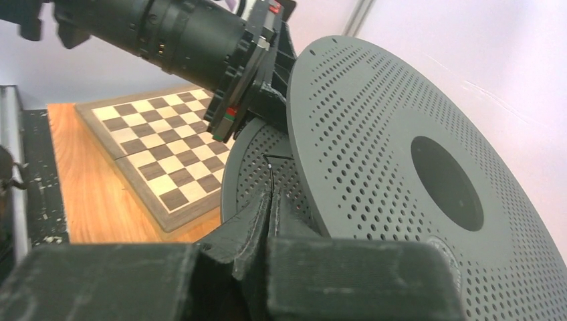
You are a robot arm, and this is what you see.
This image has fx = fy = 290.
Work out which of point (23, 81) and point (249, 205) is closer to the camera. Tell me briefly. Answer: Looking at point (23, 81) and point (249, 205), what sits nearer the lens is point (249, 205).
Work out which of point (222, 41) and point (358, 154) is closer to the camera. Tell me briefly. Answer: Looking at point (222, 41) and point (358, 154), what sits nearer the lens is point (358, 154).
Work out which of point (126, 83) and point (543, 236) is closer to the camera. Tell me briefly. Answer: Looking at point (126, 83) and point (543, 236), what sits nearer the lens is point (543, 236).
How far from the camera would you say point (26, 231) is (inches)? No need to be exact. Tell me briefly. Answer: The estimated depth of point (26, 231) from the camera is 13 in.
